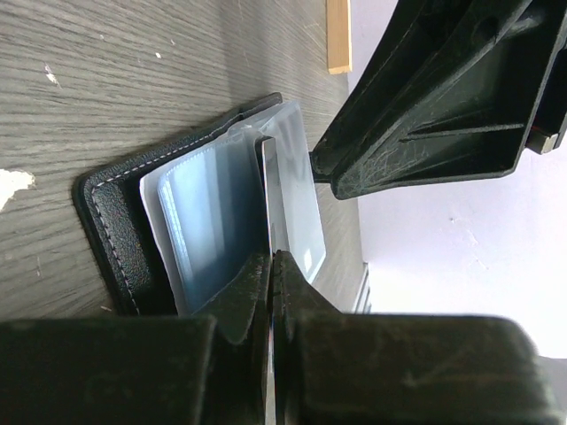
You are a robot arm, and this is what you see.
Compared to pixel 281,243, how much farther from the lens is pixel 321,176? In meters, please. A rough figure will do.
0.03 metres
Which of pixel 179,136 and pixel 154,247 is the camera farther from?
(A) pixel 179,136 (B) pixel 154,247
A
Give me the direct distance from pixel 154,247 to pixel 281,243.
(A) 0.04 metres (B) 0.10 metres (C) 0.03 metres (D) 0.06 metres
D
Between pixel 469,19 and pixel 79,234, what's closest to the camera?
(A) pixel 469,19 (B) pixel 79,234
B
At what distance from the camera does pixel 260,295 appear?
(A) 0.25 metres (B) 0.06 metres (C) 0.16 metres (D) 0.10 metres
D
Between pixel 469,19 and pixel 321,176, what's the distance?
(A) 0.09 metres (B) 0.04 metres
A
